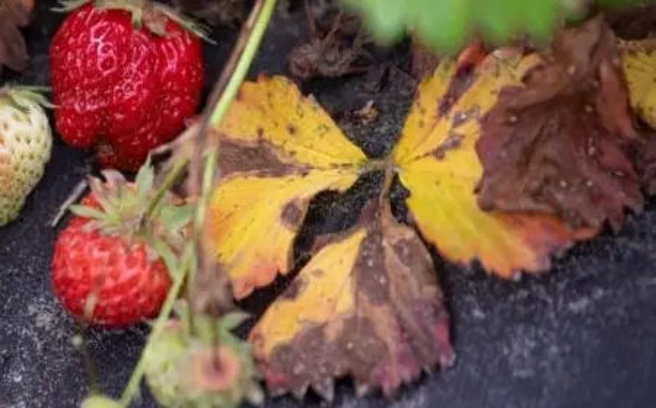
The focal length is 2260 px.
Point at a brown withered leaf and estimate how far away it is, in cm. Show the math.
Pixel: (563, 136)
Opposite edges: (544, 212), (594, 19)
Size in pixels = sqrt((594 - 544)^2 + (212 - 19)^2) = 199 px
Real size: about 4.3 cm
Depth = focal length * real size / size in pixels = 2260 * 4.3 / 199 = 48.8 cm
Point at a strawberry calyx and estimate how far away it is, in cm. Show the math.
Pixel: (137, 213)
Opposite edges: (89, 187), (185, 238)
Size in pixels = sqrt((185 - 89)^2 + (238 - 187)^2) = 109 px
Real size: about 2.4 cm
Depth = focal length * real size / size in pixels = 2260 * 2.4 / 109 = 49.8 cm
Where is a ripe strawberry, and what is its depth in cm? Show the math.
Pixel: (118, 252)
Opposite edges: (91, 322), (150, 168)
Size in pixels = sqrt((150 - 91)^2 + (322 - 168)^2) = 165 px
Real size: about 3.7 cm
Depth = focal length * real size / size in pixels = 2260 * 3.7 / 165 = 50.7 cm
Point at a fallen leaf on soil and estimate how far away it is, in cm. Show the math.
Pixel: (461, 171)
Opposite edges: (440, 66), (502, 276)
Size in pixels = sqrt((502 - 440)^2 + (276 - 66)^2) = 219 px
Real size: about 4.8 cm
Depth = focal length * real size / size in pixels = 2260 * 4.8 / 219 = 49.5 cm
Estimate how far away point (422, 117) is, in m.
0.513
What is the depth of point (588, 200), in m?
0.485
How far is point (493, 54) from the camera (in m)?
0.501
